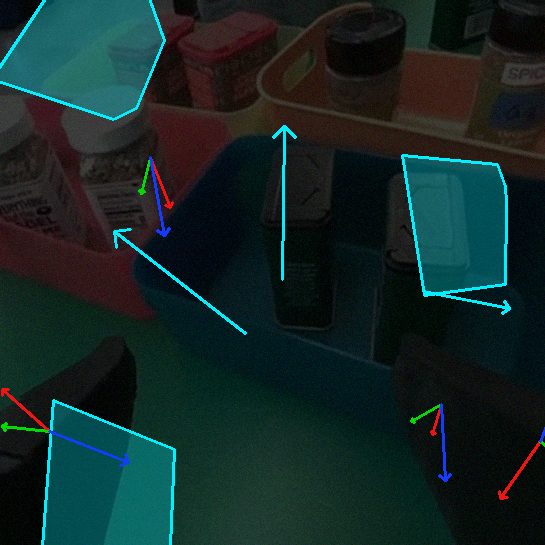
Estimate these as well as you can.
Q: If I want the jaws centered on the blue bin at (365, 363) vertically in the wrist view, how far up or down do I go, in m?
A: Down by 0.038 metres
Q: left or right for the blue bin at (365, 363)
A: Right
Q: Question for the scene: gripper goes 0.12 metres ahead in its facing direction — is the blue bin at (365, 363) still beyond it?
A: Nope
